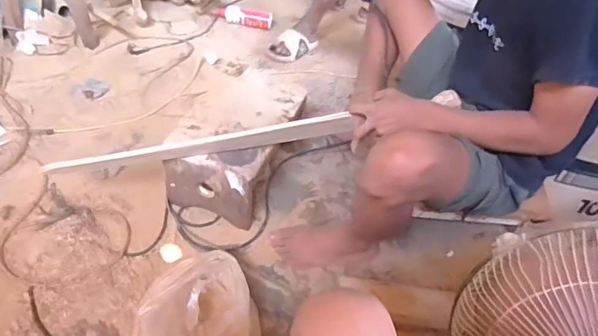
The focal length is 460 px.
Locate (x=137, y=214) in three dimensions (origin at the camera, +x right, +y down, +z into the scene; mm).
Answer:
(-396, 115, 1126)

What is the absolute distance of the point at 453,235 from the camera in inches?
46.81

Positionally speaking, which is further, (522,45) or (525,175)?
(525,175)

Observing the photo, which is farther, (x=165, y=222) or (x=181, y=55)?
(x=181, y=55)

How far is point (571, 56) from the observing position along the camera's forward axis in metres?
0.715

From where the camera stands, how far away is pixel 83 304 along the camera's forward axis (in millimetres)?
946

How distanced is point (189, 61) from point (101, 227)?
2.469 feet

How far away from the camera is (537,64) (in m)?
0.779

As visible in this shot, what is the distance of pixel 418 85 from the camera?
1105 mm

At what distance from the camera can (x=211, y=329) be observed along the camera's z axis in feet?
2.995

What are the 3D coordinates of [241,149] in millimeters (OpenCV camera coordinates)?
(-129, -41, 1018)

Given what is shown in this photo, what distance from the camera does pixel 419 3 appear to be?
1143 millimetres

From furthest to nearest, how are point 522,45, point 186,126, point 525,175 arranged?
point 186,126 > point 525,175 > point 522,45

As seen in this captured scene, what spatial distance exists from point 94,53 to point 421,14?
1.111 meters

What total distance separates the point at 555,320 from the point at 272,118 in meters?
0.792

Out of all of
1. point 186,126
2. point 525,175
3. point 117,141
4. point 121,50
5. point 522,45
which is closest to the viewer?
point 522,45

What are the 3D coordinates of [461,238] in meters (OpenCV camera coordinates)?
(0.420, 0.183, 1.189)

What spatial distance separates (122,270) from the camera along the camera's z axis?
1.005 meters

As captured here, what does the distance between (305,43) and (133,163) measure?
84.3 cm

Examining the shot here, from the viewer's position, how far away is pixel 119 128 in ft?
4.357

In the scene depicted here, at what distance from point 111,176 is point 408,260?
794 millimetres

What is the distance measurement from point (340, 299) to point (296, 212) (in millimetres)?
725

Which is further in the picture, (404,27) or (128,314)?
(404,27)
